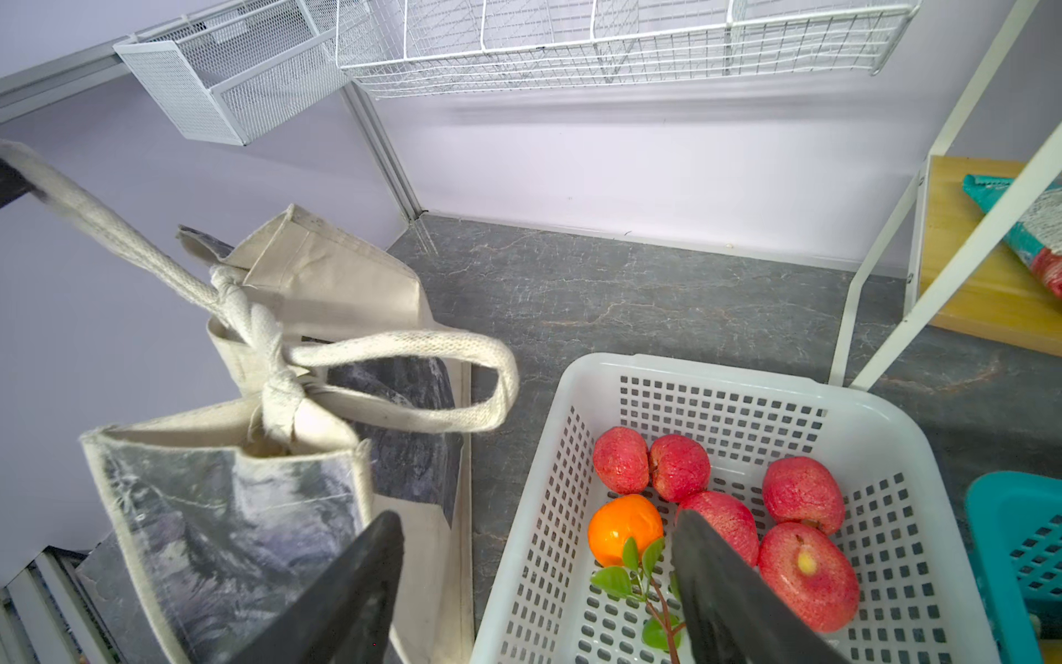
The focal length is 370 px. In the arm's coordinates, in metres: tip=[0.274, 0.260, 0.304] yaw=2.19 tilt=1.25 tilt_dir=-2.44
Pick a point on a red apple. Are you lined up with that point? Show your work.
Red apple: at (805, 568)
Going straight down, the gripper lands at: (615, 650)
Offset right in the image ≈ 0.142 m
Offset up in the image ≈ 0.034 m
Image right, in the arm's axes = (cos(yaw), sin(yaw)) = (cos(2.19), sin(2.19)) = (-0.580, 0.814)
Image up, in the arm's axes = (-sin(yaw), cos(yaw)) = (-0.814, -0.580)
Move = offset right · image right + offset up · image up = 0.142 · (-0.580, 0.814) + 0.034 · (-0.814, -0.580) = (-0.110, 0.096) m
New position = tip + move = (0.274, 0.260) + (-0.110, 0.096) = (0.164, 0.356) m
Length of the move = √((-0.110)² + 0.096²) = 0.146 m
Lined up (within 0.02 m)? 0.146 ≥ 0.02, so no
